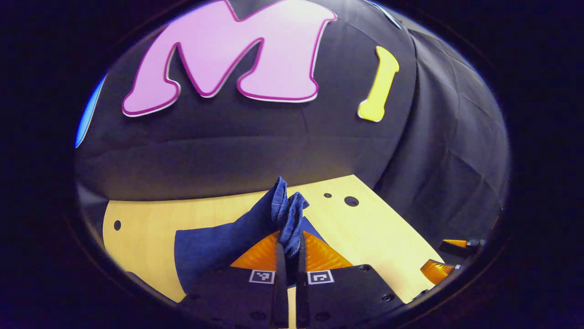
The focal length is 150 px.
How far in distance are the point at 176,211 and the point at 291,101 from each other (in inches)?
16.40

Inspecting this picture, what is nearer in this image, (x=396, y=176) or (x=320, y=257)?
(x=320, y=257)

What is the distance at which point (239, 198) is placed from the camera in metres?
0.382

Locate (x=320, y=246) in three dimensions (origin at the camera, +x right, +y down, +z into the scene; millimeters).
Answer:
(23, 74, 102)

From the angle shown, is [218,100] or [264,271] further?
[218,100]

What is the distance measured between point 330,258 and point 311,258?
1.3 cm

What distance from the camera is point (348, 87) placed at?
0.844 ft

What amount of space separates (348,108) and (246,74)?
24.2 centimetres

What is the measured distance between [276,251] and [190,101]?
0.261 m

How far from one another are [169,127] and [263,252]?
10.33 inches

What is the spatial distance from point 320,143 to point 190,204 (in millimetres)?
402

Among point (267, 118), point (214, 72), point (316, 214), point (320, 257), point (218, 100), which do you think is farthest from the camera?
point (316, 214)

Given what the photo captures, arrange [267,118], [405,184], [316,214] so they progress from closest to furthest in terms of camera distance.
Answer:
[267,118], [316,214], [405,184]

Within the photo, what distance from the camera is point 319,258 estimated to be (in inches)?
3.26

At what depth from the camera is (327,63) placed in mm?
199

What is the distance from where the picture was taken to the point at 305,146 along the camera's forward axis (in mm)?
349

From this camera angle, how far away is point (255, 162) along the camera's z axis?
333mm

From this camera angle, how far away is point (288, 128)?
11.67 inches

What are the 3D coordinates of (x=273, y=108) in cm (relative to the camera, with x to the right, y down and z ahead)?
(-3.5, -12.2, 24.9)

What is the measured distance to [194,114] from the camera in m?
0.194

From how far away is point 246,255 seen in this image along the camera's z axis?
8.3 cm

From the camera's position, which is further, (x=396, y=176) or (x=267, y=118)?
(x=396, y=176)

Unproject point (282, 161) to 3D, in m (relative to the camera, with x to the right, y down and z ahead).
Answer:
(-0.023, -0.015, 0.360)
